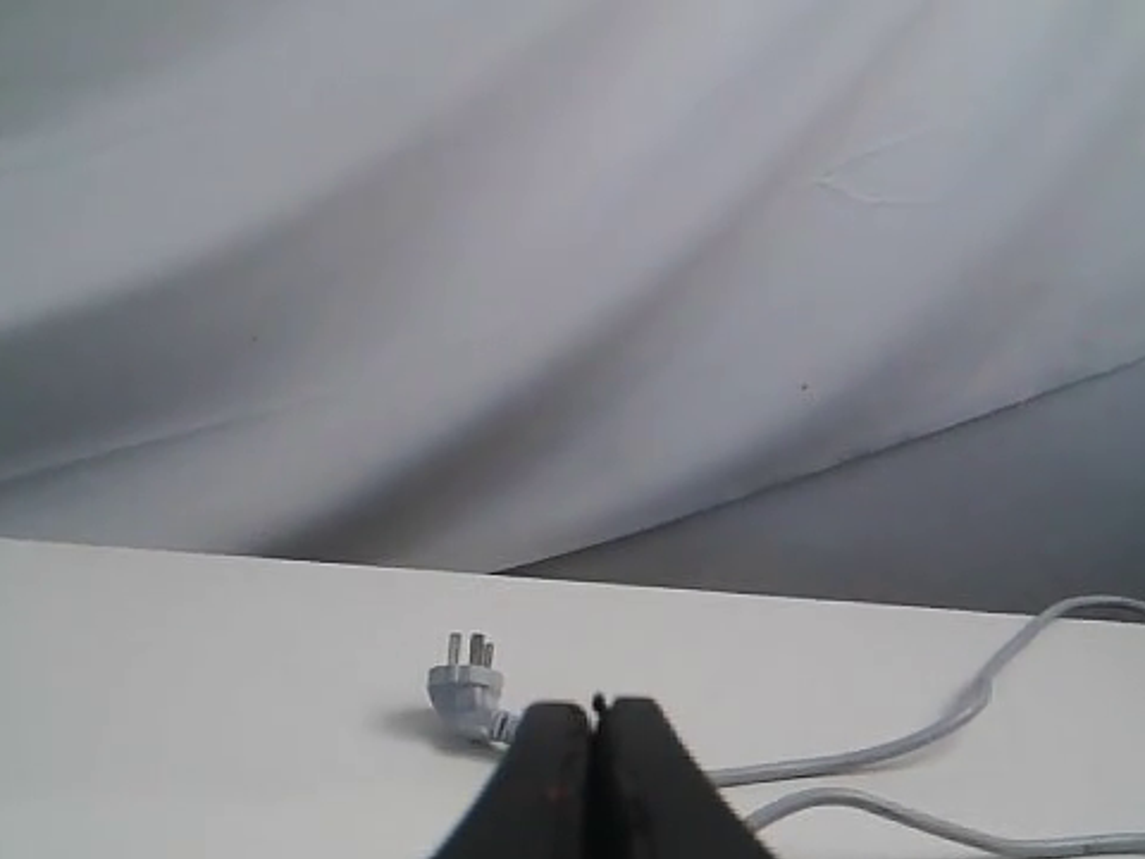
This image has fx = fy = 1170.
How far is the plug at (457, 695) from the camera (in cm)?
53.0
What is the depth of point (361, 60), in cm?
82.4
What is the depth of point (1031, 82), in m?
0.85
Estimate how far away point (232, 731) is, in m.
0.54
